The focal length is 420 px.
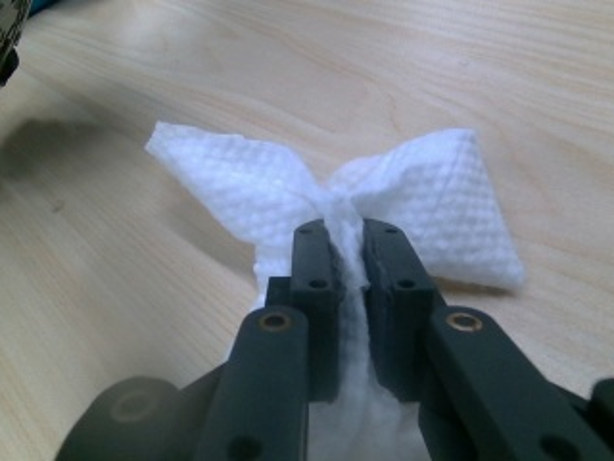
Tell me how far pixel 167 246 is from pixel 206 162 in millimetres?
44

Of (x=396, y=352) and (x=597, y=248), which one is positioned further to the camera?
(x=597, y=248)

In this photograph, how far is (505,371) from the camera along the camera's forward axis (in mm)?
54

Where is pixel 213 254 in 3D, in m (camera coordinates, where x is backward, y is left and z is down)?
(-0.132, 0.029, 0.008)

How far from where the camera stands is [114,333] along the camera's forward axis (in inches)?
4.95

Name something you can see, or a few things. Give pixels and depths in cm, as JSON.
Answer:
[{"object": "light wooden table", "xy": [578, 106], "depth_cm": 12.7}, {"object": "wipe", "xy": [403, 198], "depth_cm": 9.5}]

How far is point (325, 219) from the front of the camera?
96mm

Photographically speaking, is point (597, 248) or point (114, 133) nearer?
point (597, 248)

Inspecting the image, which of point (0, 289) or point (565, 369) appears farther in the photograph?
point (0, 289)

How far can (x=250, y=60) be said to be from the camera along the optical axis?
183 millimetres

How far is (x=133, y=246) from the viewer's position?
14.2cm

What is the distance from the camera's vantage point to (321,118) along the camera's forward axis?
152 millimetres

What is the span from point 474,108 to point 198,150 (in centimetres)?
9.0

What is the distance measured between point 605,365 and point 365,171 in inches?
2.70

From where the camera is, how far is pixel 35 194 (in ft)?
0.559

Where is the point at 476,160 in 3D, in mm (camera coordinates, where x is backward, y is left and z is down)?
(-98, -40, -17)

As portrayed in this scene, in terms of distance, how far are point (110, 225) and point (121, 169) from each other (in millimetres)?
27

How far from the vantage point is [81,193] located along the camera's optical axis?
0.164 m
